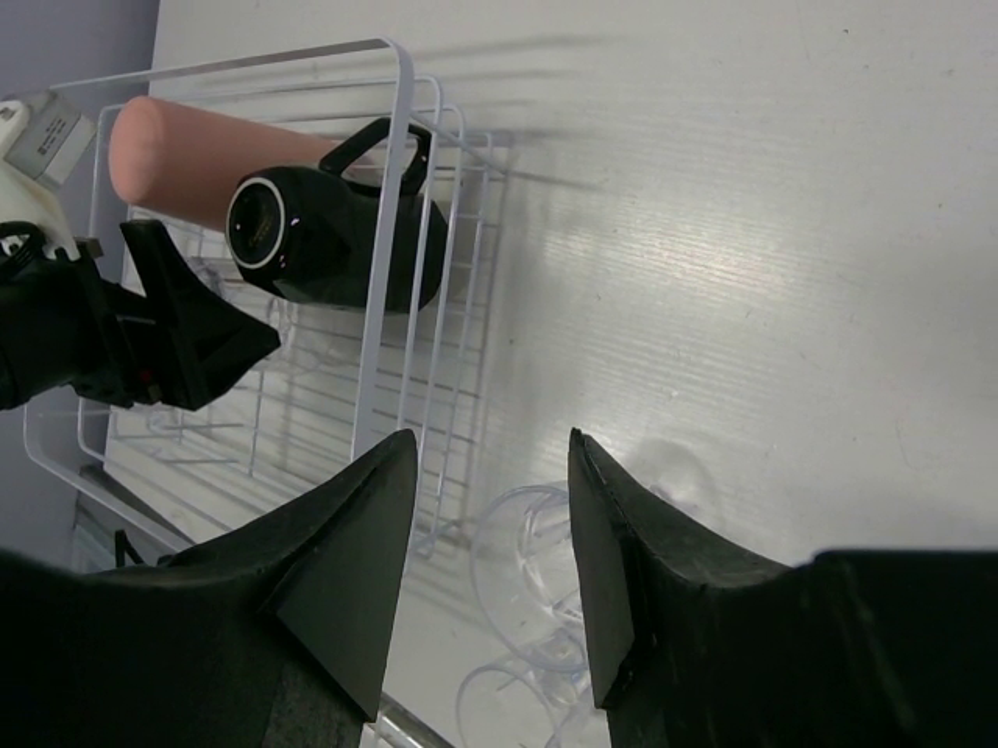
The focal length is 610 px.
Operator: If the black mug @ <300, 226> were pushed a little toward the right edge of the frame, would it get farther from the centre?
Robot: no
Operator: Splitting the photo into two halves along a vertical line through the gripper, is the black mug @ <300, 226> found in the left or right part?
Robot: left
Operator: From which side should air be blown at the rack @ <261, 451> to move it toward the photo's middle, left or right?
Robot: left
